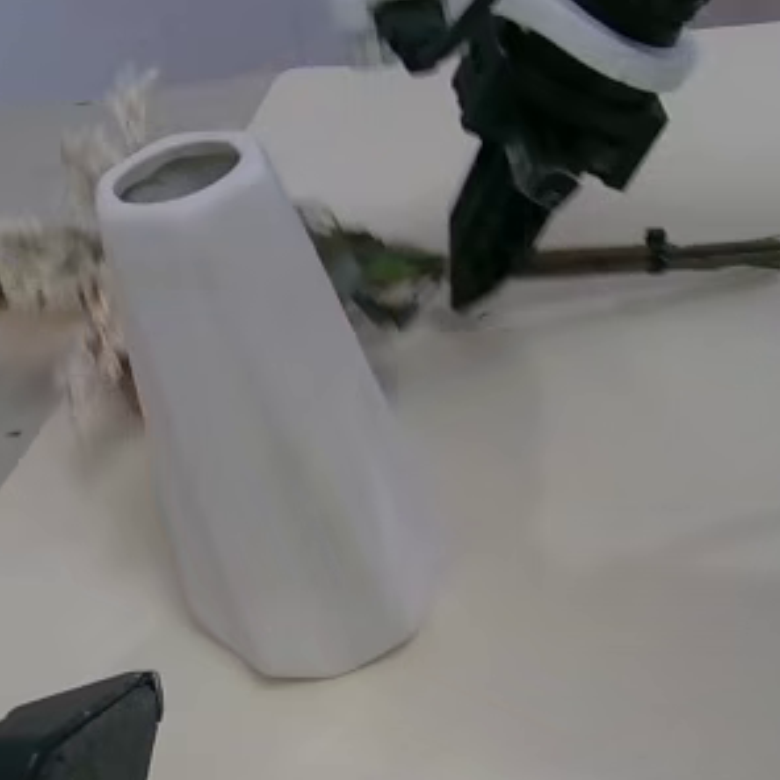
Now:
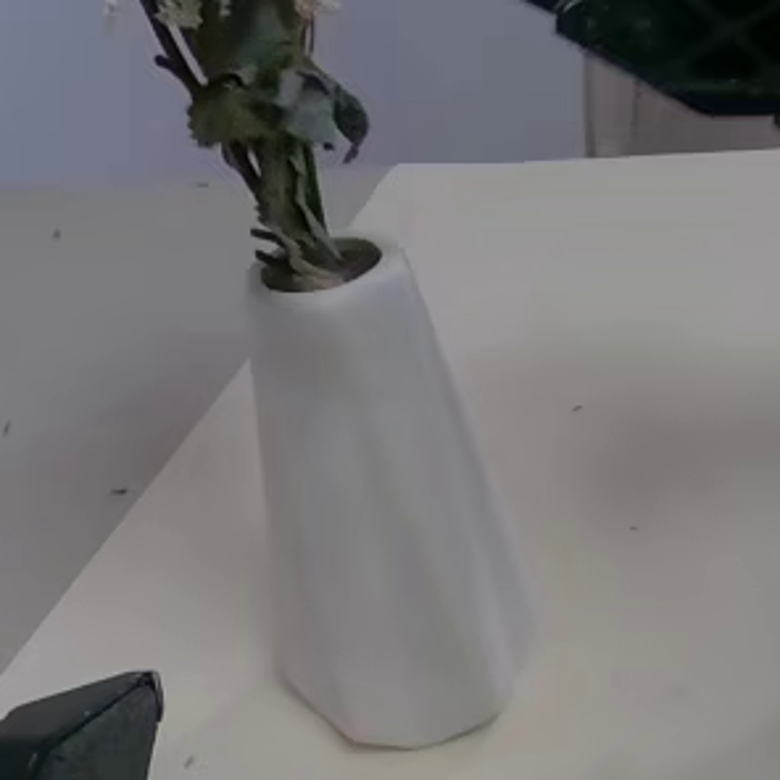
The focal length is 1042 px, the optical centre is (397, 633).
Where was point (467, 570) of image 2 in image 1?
[368, 491]
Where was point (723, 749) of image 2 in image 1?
[641, 656]
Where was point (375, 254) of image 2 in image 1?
[234, 156]
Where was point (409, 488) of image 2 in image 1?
[298, 409]
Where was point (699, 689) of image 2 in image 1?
[615, 596]
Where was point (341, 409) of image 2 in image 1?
[216, 328]
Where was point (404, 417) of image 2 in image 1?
[285, 333]
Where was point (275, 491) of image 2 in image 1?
[158, 421]
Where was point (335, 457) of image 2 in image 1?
[216, 380]
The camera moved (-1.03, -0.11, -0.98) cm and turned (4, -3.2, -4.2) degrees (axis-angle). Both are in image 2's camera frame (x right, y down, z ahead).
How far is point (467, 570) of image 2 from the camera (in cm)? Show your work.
In image 1: (368, 491)
Lens distortion: small
Without the rotation = (368, 491) rotated by (-4, 3.2, 4.2) degrees = (434, 565)
Shift in x = 434 − 467 = -33 px
Pixels from centre = 434 − 397 = 37 px
Depth = (focal length × move right − pixels from centre × move ahead) ÷ shift = (1042 × (-1.03) − 37 × (-0.98)) ÷ (-33) = (-1073.26 − (-36.26)) ÷ (-33) = -1037 ÷ (-33) = 31.4 cm
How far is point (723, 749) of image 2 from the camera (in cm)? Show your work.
In image 1: (641, 656)
Lens distortion: small
Without the rotation = (641, 656) rotated by (-4, 3.2, 4.2) degrees = (699, 750)
Shift in x = 699 − 723 = -24 px
Pixels from centre = 699 − 397 = 302 px
Depth = (focal length × move right − pixels from centre × move ahead) ÷ shift = (1042 × (-1.03) − 302 × (-0.98)) ÷ (-24) = (-1073.26 − (-295.96)) ÷ (-24) = -777.3 ÷ (-24) = 32.4 cm
